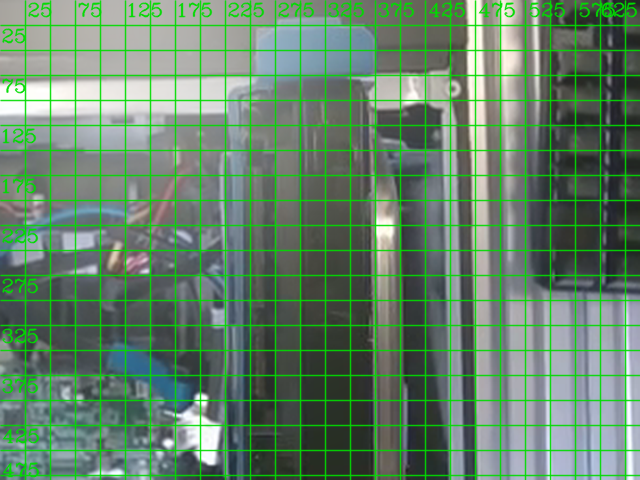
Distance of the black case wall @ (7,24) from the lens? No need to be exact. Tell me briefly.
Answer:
About 10 inches.
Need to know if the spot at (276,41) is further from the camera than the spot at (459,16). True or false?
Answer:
false
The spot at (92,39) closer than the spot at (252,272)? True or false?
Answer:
false
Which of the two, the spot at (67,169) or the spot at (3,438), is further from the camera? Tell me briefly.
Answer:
The spot at (3,438), it's more distant.
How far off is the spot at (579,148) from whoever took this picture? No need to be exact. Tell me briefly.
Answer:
Close to 16 inches.
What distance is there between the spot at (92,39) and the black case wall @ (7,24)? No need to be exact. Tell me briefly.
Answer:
Roughly 1 inch.
